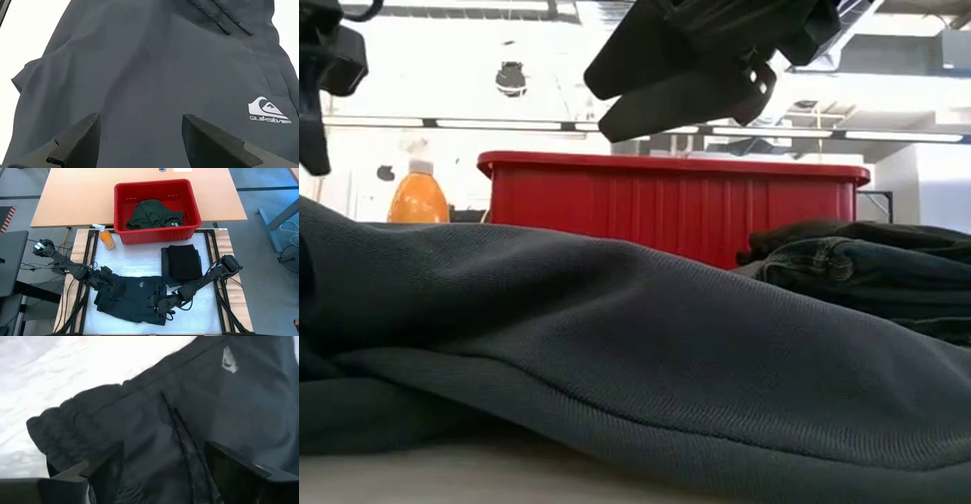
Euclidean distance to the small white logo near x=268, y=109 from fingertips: 0.173 m
